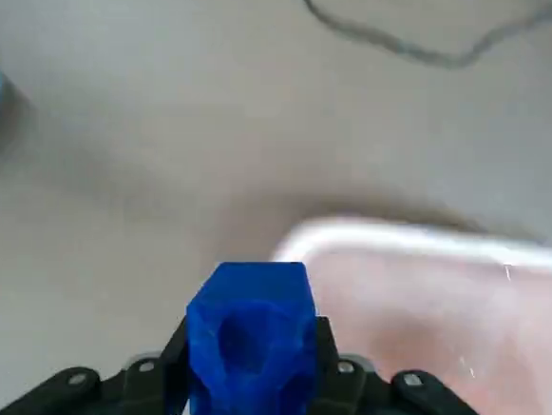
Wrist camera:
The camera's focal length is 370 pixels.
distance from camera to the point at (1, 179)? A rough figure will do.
about 40 centimeters
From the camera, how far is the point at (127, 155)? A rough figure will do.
about 41 centimeters
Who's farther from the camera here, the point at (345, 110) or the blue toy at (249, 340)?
the point at (345, 110)
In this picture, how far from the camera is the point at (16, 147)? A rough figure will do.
about 40 centimeters
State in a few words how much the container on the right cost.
Can't tell from the photo
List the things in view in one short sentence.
A blue faceted object between black gripper fingers, a pinkish container with a white rim, and a grey cord lie in view on or above a pale surface.
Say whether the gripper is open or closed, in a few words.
Closed on an object
